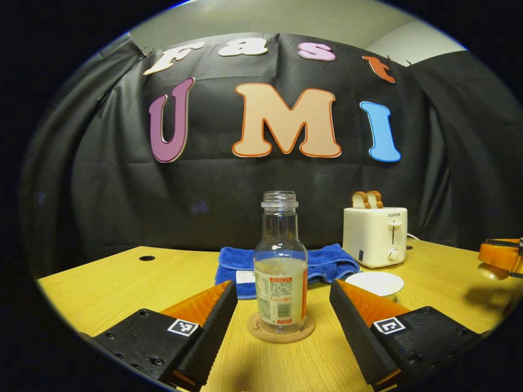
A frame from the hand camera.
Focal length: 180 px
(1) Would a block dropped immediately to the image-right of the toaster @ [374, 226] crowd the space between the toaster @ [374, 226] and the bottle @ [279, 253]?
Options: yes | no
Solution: no
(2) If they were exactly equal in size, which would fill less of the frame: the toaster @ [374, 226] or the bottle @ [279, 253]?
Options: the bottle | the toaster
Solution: the toaster
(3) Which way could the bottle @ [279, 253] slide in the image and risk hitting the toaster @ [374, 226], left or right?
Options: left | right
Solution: right
